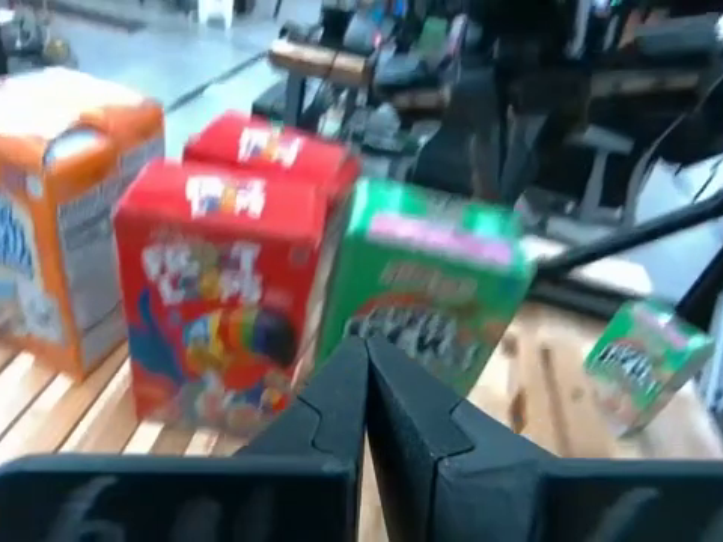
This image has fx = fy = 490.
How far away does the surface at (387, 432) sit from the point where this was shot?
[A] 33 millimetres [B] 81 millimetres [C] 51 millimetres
[B]
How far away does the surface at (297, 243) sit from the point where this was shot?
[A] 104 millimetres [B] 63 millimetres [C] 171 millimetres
[C]
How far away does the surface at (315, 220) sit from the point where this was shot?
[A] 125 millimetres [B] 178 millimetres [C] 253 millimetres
[B]
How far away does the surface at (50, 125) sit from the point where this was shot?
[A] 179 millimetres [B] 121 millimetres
[A]
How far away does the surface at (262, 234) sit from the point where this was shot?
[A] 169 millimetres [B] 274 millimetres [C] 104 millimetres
[A]
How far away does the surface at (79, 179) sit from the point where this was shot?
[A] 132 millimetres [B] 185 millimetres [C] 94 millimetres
[B]
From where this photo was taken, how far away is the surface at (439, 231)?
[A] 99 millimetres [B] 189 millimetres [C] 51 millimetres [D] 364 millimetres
[B]
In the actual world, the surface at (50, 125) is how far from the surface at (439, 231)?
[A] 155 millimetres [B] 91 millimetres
[A]
